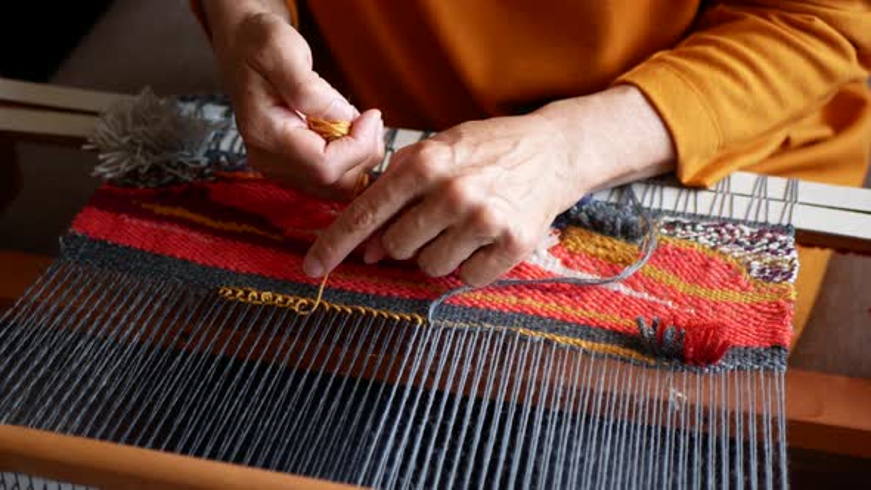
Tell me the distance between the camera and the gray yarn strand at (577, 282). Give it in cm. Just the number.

68.6

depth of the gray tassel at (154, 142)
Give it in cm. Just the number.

76.8

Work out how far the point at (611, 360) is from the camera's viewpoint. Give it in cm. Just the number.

66.6

